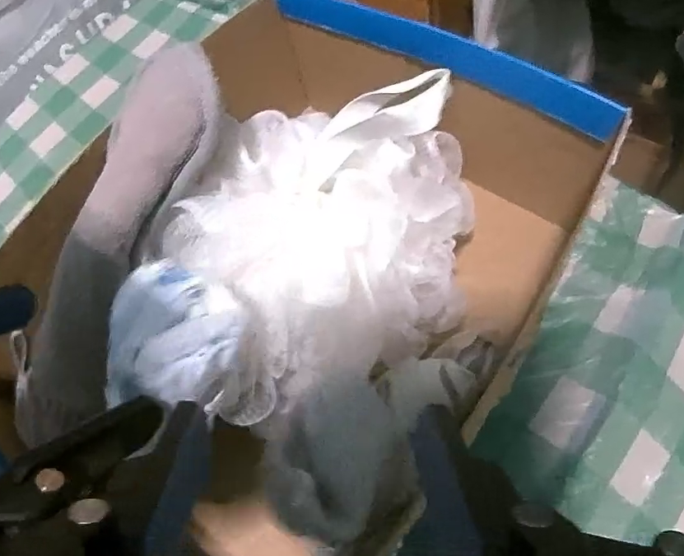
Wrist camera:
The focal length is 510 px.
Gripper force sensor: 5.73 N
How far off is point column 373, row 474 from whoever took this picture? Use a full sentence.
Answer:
From the viewpoint of this photo, point column 373, row 474 is 18.7 cm away.
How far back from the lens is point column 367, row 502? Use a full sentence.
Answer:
Looking through the camera, point column 367, row 502 is about 18.5 cm away.
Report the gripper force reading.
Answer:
5.73 N
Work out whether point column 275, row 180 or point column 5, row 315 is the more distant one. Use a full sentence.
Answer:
Between point column 275, row 180 and point column 5, row 315, the one lying at greater depth is point column 275, row 180.
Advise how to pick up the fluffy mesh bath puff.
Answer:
Grip it by its ribbon loop.
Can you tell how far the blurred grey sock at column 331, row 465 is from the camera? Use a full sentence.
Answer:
The range from the camera to the blurred grey sock at column 331, row 465 is 18.6 cm.
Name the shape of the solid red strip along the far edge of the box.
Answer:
The strip along the far edge of the box is blue, not red, and it is long and straight.
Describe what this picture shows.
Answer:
A gripper reaches into an open cardboard box holding a white mesh bath puff and soft grey and pale blue fabric items, on a green and white checked cloth.
